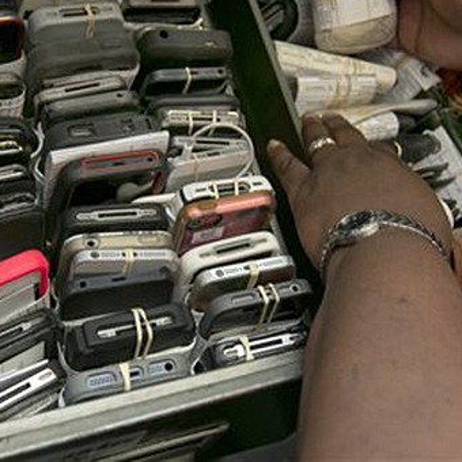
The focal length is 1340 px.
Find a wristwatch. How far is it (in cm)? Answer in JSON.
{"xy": [370, 228], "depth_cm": 70.1}
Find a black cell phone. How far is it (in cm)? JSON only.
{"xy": [128, 336], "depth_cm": 69.1}
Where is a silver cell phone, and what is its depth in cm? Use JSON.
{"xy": [117, 381], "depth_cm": 68.0}
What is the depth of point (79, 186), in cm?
73.3
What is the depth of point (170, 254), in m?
0.724
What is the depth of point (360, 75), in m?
0.883
